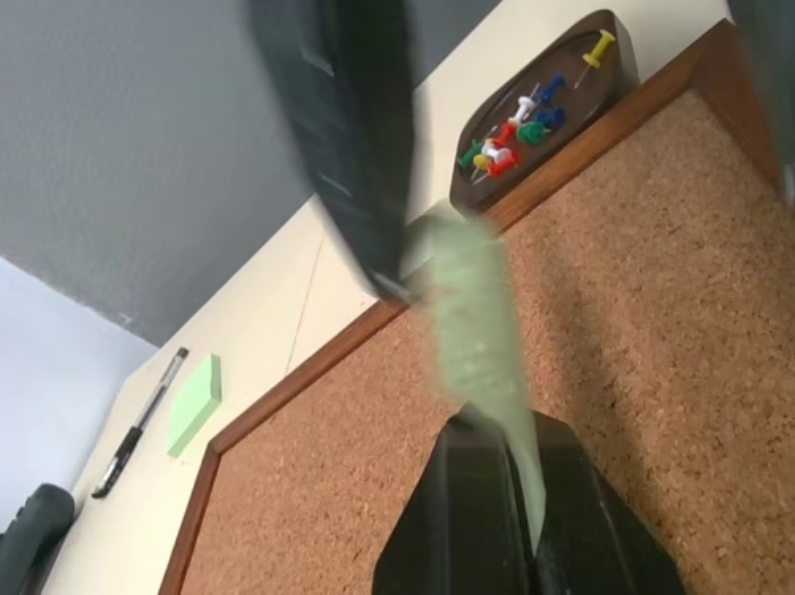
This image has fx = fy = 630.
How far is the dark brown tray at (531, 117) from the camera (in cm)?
25.2
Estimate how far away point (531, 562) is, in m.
0.063
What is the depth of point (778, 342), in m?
0.120
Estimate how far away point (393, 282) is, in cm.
7.2
